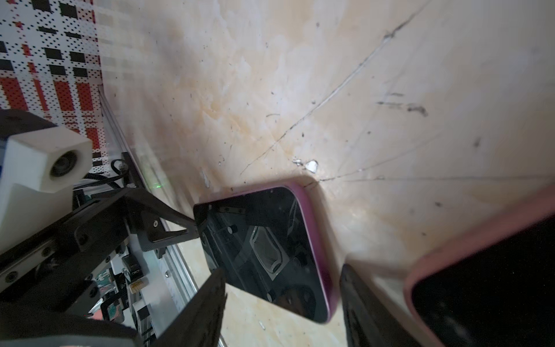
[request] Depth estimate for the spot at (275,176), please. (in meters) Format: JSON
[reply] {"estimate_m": 0.116}
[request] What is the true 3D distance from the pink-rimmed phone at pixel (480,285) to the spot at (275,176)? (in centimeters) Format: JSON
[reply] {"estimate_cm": 8.9}
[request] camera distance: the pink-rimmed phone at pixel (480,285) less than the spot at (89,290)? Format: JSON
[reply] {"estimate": true}
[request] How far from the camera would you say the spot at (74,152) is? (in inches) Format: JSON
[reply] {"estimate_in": 5.1}
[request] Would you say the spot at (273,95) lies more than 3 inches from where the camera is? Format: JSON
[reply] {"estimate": true}
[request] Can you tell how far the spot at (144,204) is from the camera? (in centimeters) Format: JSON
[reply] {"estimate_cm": 19.3}
